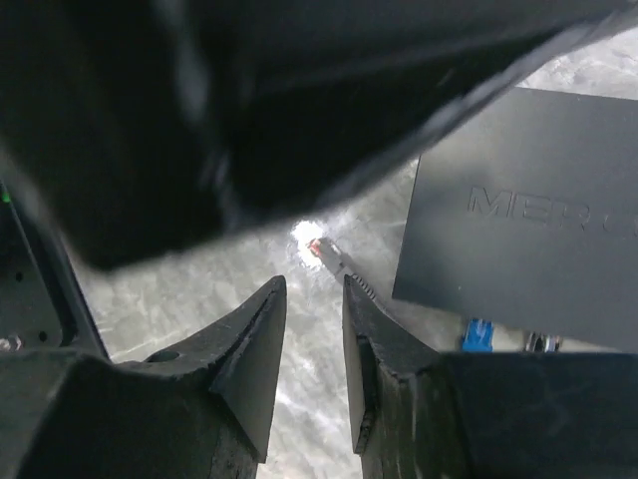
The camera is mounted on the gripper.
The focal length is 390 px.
Prompt: Quick check: how far is the switch located at x=518, y=230 from the spot at x=320, y=273, in centimetres? Digits only.
Response: 9.8

Prompt: Tell me the distance from the viewpoint to the switch located at x=518, y=230. Measure in centimetres. Digits only.
Response: 16.3

Prompt: please estimate depth for the spot at x=320, y=273
Measure in centimetres. Digits only.
Response: 20.8

Prompt: Tell me how far into the scene the spot at x=539, y=206 sits, measured from the camera. Measure in centimetres. Digits only.
Response: 16.1

Prompt: What depth does the camera see the spot at x=541, y=121 at, in centimetres? Digits only.
Response: 16.0

Prompt: Identify whichever of the spot at x=185, y=331 and the spot at x=463, y=204 lies farther from the camera.
Response: spot at x=185, y=331

